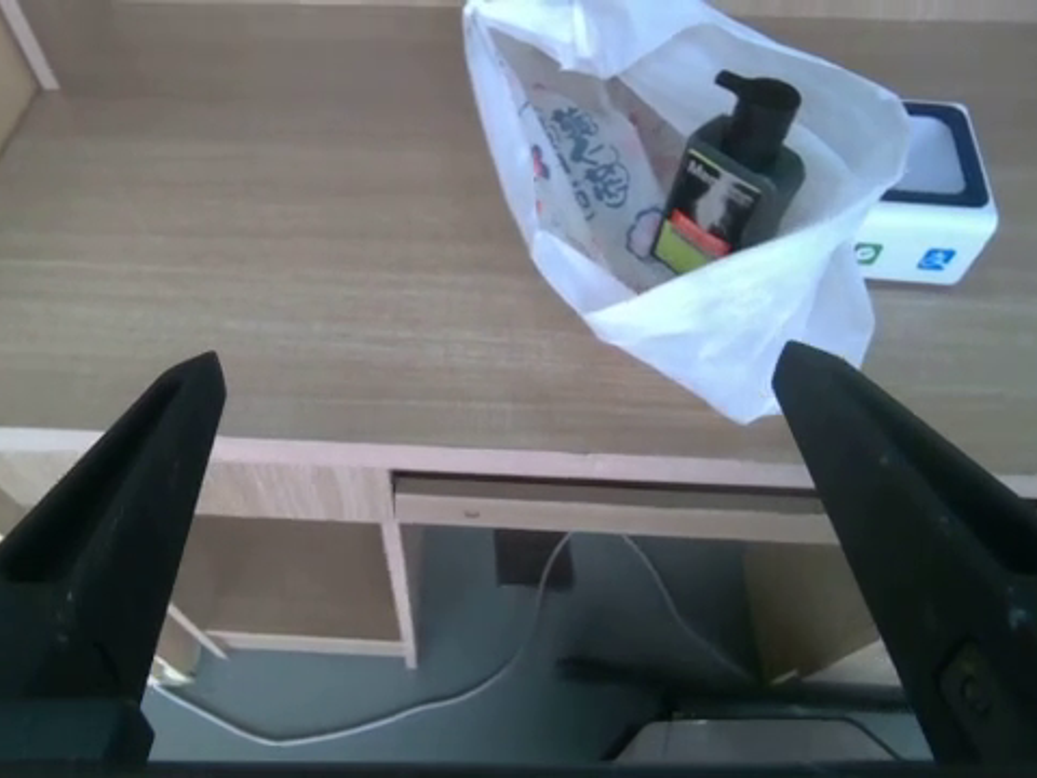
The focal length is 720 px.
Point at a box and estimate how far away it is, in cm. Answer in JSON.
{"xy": [927, 234], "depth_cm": 42.6}
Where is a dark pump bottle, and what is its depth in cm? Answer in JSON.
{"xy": [739, 180], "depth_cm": 38.3}
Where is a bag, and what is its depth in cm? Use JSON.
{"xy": [590, 68], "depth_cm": 51.0}
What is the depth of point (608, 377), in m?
0.419
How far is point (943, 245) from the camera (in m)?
0.431
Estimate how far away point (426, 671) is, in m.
0.986
